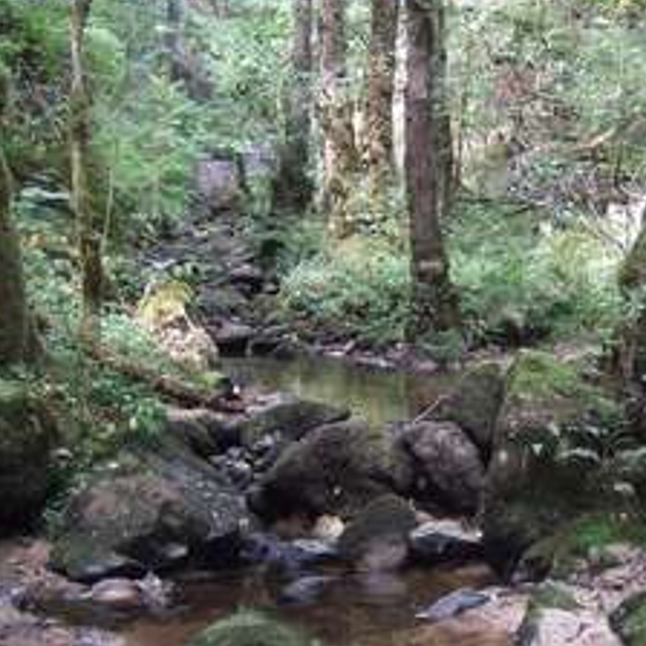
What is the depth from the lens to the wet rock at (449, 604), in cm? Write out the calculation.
Edge pixels: (418, 619), (486, 591)
Actual size parallel to the image plane ≈ 38.8 cm
Size in the image = √((486 − 418)² + (619 − 591)²) = 74 px
Focal length ≈ 1300 px
Distance = focal length × actual size ÷ size in the image = 1300 × 38.8 ÷ 74 = 681.6 cm
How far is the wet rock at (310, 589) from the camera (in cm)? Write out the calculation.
Edge pixels: (281, 588), (331, 584)
Actual size parallel to the image plane ≈ 28.3 cm
Size in the image = √((331 − 281)² + (588 − 584)²) = 50 px
Distance = focal length × actual size ÷ size in the image = 1300 × 28.3 ÷ 50 = 735.8 cm
